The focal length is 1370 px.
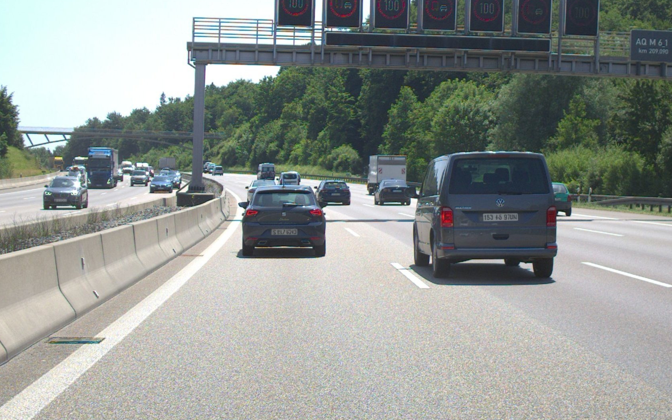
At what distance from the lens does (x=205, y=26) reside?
5430 cm

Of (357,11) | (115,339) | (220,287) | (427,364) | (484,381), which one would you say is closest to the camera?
(484,381)

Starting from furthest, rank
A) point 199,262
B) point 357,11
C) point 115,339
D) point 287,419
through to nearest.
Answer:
point 357,11
point 199,262
point 115,339
point 287,419

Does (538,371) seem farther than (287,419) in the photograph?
Yes

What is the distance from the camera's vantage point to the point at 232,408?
924cm

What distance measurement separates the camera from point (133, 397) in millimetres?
9640

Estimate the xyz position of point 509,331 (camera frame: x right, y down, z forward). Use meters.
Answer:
(1.76, 1.23, 13.91)

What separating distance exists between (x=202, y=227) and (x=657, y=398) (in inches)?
942

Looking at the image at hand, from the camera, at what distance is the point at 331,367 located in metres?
11.3

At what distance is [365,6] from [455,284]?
3532 centimetres

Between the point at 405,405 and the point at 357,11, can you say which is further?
the point at 357,11

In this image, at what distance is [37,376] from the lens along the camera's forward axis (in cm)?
1066

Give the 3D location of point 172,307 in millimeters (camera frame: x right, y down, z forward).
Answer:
(-1955, 1157, 16317)

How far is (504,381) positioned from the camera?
10472 millimetres

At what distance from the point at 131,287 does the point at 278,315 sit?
3.79m

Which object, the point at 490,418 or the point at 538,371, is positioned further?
the point at 538,371

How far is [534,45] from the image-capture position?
54.2 m

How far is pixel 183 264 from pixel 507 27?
3204 centimetres

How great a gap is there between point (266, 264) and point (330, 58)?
30.6 metres

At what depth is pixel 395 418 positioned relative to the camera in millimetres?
8884

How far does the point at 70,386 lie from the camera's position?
10093 mm

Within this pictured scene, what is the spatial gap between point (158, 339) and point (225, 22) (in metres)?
43.0

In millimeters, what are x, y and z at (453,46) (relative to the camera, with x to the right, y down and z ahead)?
(4847, -6676, 56318)
